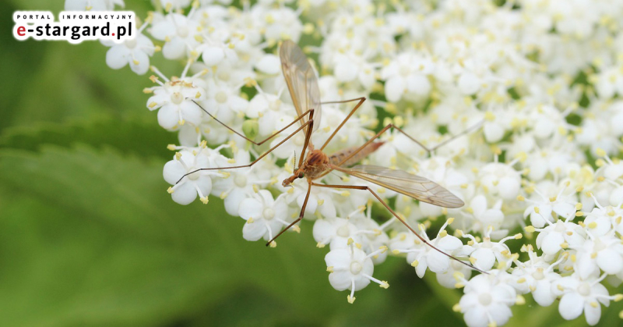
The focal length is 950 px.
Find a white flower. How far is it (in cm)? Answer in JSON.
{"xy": [427, 253], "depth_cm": 10.7}
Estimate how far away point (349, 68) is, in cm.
12.5
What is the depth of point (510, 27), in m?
0.138
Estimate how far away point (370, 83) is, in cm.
12.5
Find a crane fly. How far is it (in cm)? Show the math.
Location: (343, 158)
Edges: (203, 108), (479, 270)
Apparent size = √((479 − 203)² + (270 − 108)²) = 320 px
True size ≈ 3.9 cm
Depth = focal length × true size / apparent size = 950 × 3.9 / 320 = 11.6 cm
